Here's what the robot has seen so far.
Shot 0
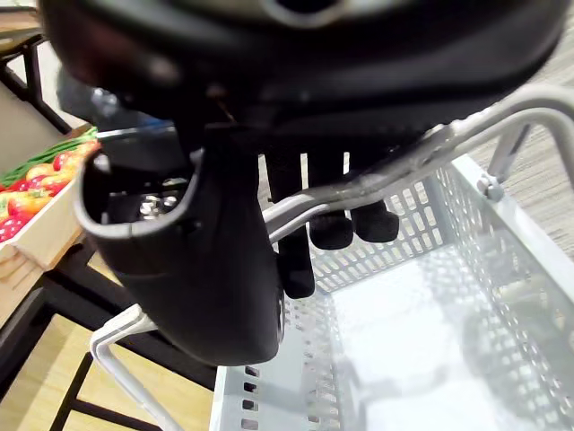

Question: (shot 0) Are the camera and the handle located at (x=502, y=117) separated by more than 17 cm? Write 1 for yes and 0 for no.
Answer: 0

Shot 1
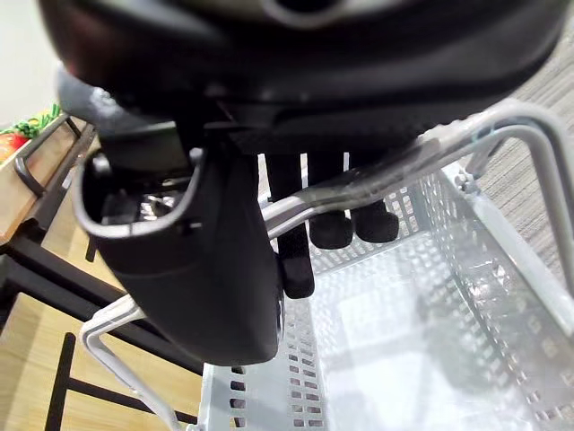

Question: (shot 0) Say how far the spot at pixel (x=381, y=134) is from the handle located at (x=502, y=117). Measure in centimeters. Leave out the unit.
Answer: 3.9

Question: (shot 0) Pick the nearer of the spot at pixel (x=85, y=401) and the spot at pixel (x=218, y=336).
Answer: spot at pixel (x=218, y=336)

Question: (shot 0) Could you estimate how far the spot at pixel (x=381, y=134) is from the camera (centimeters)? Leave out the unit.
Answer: 6.1

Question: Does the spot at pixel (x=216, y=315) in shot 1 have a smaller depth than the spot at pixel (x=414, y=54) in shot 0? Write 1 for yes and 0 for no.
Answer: 0

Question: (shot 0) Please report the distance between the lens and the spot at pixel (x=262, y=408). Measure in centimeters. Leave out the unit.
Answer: 24.9

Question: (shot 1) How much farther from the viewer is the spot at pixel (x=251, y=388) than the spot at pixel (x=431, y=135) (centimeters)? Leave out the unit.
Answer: 16.8

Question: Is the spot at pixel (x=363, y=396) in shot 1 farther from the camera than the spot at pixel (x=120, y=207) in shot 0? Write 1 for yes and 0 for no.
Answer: 1

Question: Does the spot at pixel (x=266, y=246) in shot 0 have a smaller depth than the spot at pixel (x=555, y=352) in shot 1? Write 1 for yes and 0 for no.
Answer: 1

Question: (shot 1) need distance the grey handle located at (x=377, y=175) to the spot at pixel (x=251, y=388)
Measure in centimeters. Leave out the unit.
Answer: 23.9

